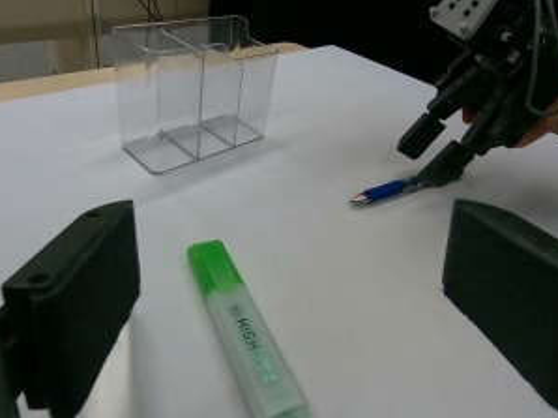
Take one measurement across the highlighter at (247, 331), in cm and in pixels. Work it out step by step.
Actual span ≈ 2.4 cm
Edges: (223, 344), (265, 323)
Span in pixels = √((265 - 223)² + (344 - 323)²) = 47 px
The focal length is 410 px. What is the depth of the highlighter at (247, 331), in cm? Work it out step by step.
Distance = focal length × actual span / span in pixels = 410 × 2.4 / 47 = 20.9 cm
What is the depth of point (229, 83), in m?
0.332
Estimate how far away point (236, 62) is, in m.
0.325
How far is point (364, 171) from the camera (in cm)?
37.9
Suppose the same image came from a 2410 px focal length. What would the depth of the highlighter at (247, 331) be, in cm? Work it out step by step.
Distance = focal length × actual span / span in pixels = 2410 × 2.4 / 47 = 123.1 cm
